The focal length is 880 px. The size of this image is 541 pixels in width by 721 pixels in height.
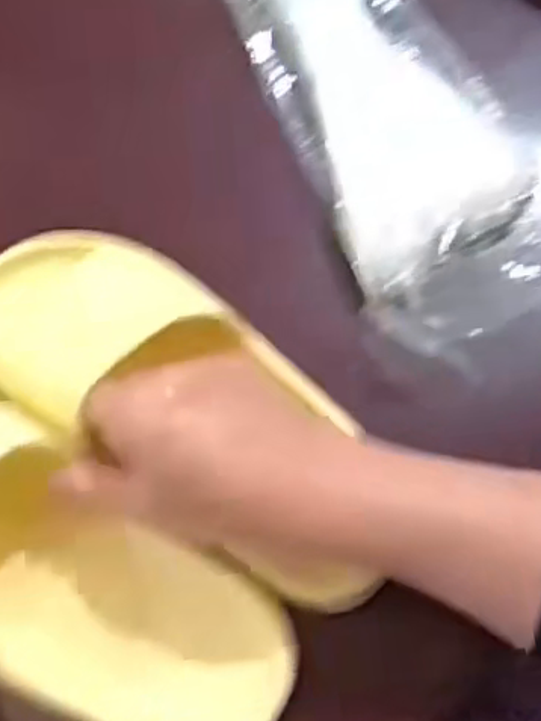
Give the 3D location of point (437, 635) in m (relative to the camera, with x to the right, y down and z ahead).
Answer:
(0.084, 0.135, 0.453)

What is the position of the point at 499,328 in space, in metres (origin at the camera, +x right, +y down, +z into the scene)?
(0.123, -0.018, 0.468)

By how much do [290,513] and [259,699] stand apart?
8.7cm

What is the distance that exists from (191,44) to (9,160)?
0.149 meters

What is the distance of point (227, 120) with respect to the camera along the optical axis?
605 millimetres

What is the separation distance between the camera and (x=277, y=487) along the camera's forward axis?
1.205ft

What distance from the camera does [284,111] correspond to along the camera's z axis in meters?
0.517

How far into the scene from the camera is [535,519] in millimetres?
366

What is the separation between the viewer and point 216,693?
0.396m

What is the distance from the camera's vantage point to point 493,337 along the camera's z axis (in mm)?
467

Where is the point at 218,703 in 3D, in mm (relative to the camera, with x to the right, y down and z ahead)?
(-22, 144, 395)

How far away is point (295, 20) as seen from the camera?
1.767 ft

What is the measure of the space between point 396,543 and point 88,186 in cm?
34.1

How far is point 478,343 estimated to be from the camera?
0.465 metres

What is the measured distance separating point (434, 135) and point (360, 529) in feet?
0.851

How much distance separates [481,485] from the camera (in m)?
0.368

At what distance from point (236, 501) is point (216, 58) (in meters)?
0.357

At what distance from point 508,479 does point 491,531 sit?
0.022 metres
